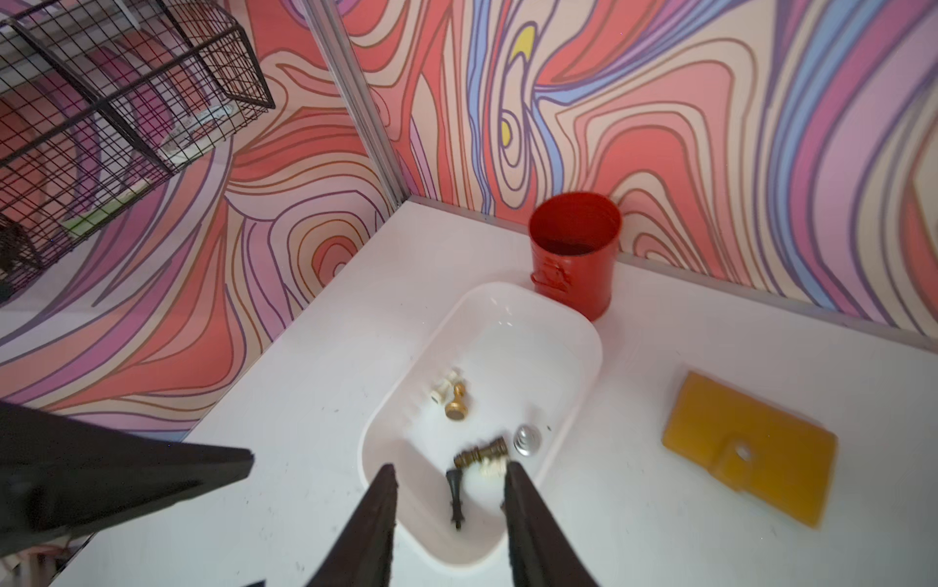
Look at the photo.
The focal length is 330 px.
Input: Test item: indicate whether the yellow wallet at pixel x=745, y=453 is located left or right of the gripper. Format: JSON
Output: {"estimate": "right"}
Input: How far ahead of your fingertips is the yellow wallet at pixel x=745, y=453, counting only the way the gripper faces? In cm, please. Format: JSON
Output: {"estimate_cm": 13.0}
